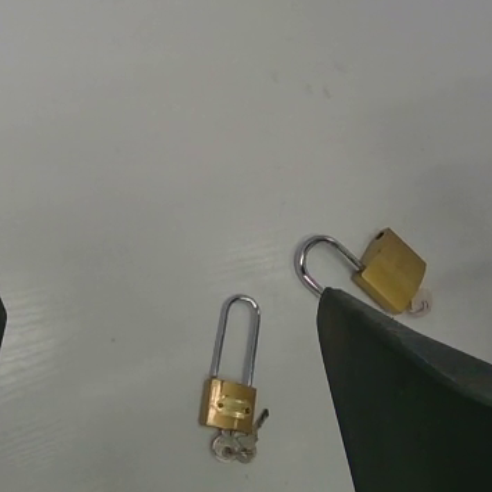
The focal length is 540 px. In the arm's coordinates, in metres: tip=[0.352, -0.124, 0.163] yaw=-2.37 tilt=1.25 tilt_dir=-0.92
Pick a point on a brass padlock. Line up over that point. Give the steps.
Brass padlock: pixel (388, 272)
Spot straight below the gripper: (63, 356)
Offset right in the image ≈ 0.211 m
Offset up in the image ≈ 0.066 m
Image right, in the arm's axes = (cos(yaw), sin(yaw)) = (cos(-2.37), sin(-2.37)) = (-0.717, -0.697)
Image up, in the arm's axes = (-sin(yaw), cos(yaw)) = (0.697, -0.717)
Move = offset right × image right + offset up × image up = 0.211 × (-0.717, -0.697) + 0.066 × (0.697, -0.717) = (-0.105, -0.194) m
Goal = tip + move = (0.352, -0.124) + (-0.105, -0.194) = (0.247, -0.318) m
Distance to move = √((-0.105)² + (-0.194)²) = 0.221 m
Lined up before moving (within 0.02 m)? 0.221 ≥ 0.02, so no
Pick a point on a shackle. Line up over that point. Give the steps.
Shackle: pixel (244, 300)
Spot straight below the gripper: (63, 356)
Offset right in the image ≈ 0.108 m
Offset up in the image ≈ 0.041 m
Image right, in the arm's axes = (cos(yaw), sin(yaw)) = (cos(-2.37), sin(-2.37)) = (-0.717, -0.697)
Image up, in the arm's axes = (-sin(yaw), cos(yaw)) = (0.697, -0.717)
Move = offset right × image right + offset up × image up = 0.108 × (-0.717, -0.697) + 0.041 × (0.697, -0.717) = (-0.049, -0.105) m
Goal = tip + move = (0.352, -0.124) + (-0.049, -0.105) = (0.303, -0.229) m
Distance to move = √((-0.049)² + (-0.105)²) = 0.116 m
Lined up before moving (within 0.02 m)? 0.116 ≥ 0.02, so no
